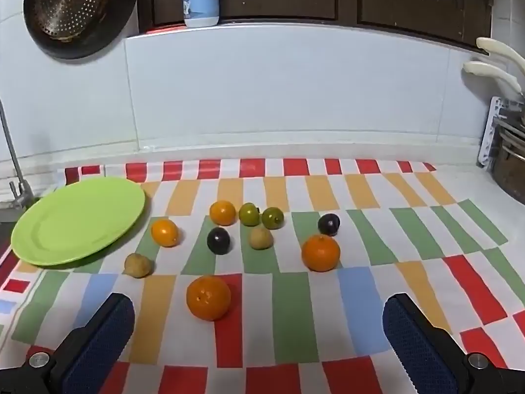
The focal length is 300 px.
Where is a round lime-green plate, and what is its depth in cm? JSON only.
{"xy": [80, 218], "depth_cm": 39.9}
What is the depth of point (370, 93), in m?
0.495
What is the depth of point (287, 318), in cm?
26.4
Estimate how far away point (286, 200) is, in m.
0.444
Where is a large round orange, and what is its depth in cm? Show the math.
Position in the image: (209, 296)
Opposite edges: (186, 298), (231, 298)
Span in the image = 231 - 186 = 45 px
Actual span ≈ 4.0 cm
Distance from the camera = focal length × actual span / span in the image = 300 × 4.0 / 45 = 26.7 cm
